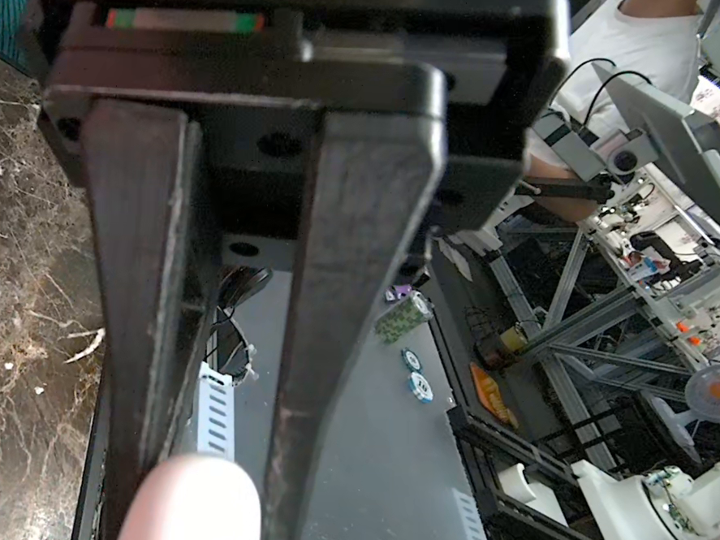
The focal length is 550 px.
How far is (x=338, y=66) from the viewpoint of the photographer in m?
0.097

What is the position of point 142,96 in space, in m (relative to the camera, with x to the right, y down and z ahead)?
(-0.037, -0.029, 0.090)

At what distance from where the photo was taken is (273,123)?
0.096 m

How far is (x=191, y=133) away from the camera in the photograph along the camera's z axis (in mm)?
92

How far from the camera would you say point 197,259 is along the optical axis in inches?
4.17

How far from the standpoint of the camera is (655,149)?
829 millimetres

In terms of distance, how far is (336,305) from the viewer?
90 millimetres

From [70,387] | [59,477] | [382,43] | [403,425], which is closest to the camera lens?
[382,43]

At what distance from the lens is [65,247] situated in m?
0.431

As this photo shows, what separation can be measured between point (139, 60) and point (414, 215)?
0.176 ft

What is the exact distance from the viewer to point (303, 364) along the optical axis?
89 mm

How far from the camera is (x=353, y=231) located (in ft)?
0.299

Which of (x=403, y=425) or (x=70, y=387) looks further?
(x=403, y=425)

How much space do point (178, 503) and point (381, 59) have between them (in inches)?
3.07

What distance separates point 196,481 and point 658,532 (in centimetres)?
99.8

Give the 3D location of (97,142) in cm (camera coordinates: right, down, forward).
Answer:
(-4.5, -2.1, 8.8)

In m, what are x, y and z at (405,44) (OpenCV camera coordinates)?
(0.007, -0.037, 0.105)

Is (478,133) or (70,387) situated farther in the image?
(70,387)

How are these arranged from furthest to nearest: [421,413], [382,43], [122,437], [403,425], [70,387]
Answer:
1. [421,413]
2. [403,425]
3. [70,387]
4. [382,43]
5. [122,437]

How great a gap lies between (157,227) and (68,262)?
39.8 centimetres

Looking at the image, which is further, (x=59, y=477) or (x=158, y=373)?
(x=59, y=477)

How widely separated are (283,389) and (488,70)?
0.063 meters
